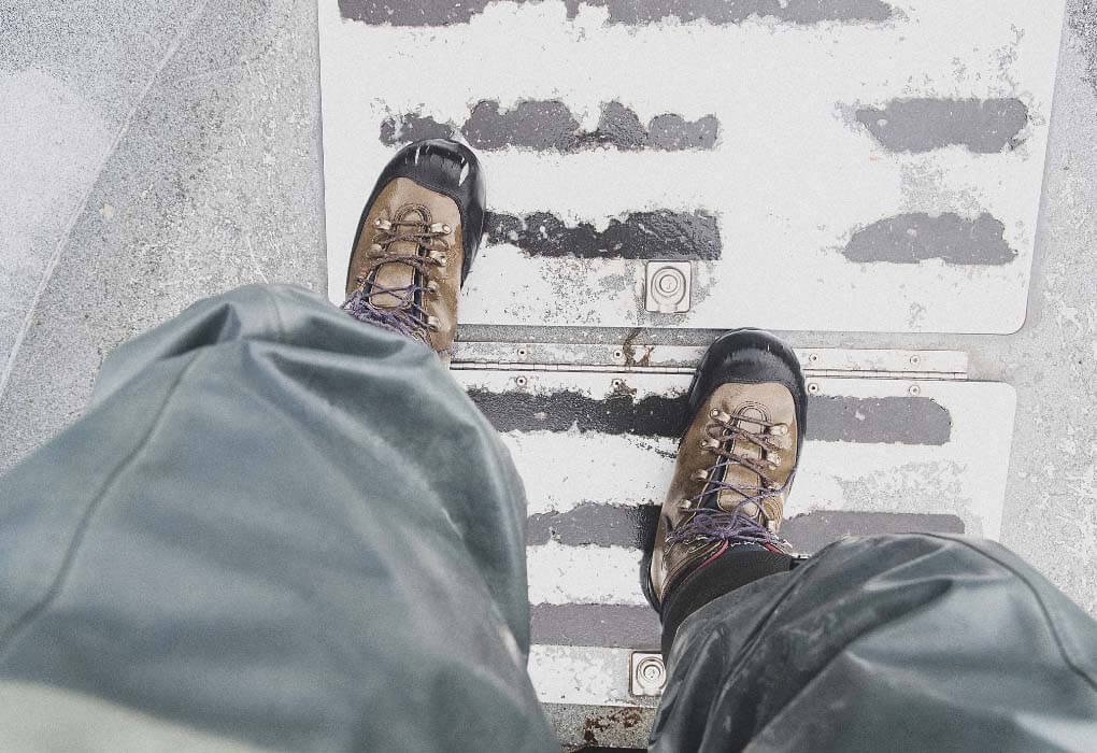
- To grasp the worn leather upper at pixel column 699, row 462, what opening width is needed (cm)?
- 10.1 cm
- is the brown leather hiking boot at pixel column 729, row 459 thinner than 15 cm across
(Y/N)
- Y
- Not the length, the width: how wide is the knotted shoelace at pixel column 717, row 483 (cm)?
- 6.4 cm
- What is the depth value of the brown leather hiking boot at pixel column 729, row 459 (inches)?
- 27.4 in
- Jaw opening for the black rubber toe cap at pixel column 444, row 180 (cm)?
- 9.2 cm
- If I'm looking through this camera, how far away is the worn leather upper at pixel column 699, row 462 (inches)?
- 27.3 in
